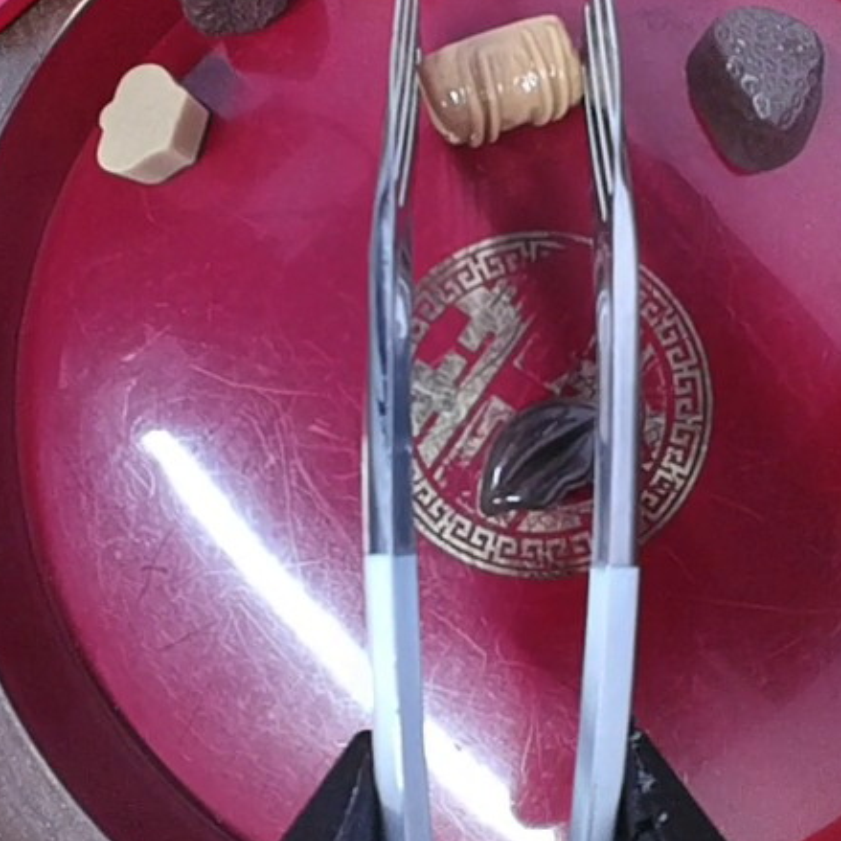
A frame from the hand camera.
[request] If you read the image row by row starting at the top edge, which of the tan ridged chocolate at (x=500, y=79) or the dark leaf-shaped chocolate at (x=541, y=458) comes up first?
[reply] the tan ridged chocolate
[request] Suppose the picture is drawn on a screen starting at its top row. Which shows up first, the dark leaf-shaped chocolate at (x=541, y=458) or the tan ridged chocolate at (x=500, y=79)?
[reply] the tan ridged chocolate
